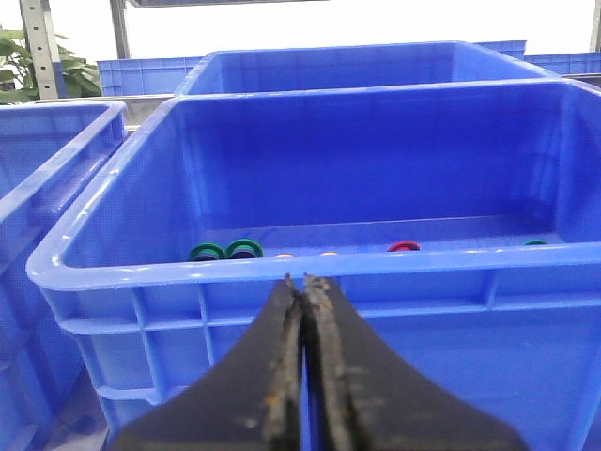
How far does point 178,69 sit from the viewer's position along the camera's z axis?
1.50 m

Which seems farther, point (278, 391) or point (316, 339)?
point (316, 339)

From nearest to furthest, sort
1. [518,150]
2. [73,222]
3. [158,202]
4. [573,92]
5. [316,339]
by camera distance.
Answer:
[316,339], [73,222], [158,202], [573,92], [518,150]

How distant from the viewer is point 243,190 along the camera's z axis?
526mm

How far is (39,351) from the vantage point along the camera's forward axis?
0.971ft

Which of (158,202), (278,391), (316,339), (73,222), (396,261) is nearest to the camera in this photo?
(278,391)

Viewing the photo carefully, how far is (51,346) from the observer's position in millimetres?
308

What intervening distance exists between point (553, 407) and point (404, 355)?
0.10 metres

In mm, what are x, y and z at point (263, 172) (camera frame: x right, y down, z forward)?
(-43, -36, 517)

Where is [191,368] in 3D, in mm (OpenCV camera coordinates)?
(-56, 84, 237)

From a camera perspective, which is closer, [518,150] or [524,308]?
[524,308]

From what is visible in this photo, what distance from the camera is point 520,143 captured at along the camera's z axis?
51.2cm

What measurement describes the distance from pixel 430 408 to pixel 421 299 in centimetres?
16.1

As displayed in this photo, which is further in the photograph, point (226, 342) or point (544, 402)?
point (544, 402)

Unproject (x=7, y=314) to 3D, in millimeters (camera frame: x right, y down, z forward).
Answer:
(-171, 64, 269)

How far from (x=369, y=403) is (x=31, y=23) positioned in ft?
4.86

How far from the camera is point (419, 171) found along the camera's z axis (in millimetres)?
523

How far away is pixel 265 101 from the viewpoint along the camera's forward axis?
0.48 m

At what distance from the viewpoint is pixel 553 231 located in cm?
51.4

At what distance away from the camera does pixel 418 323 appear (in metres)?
0.23

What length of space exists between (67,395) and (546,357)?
0.31 metres

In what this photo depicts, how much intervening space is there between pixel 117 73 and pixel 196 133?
1.17 meters

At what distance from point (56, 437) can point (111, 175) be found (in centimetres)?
17.1
